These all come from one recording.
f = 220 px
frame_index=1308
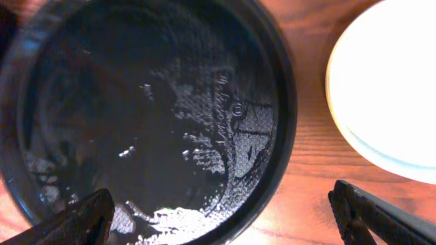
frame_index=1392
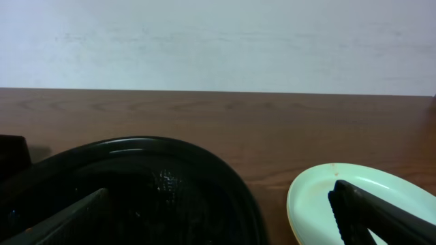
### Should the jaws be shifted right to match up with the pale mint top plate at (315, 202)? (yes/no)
yes

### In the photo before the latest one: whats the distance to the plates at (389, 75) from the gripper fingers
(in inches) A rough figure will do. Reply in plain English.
Estimated at 10 inches.

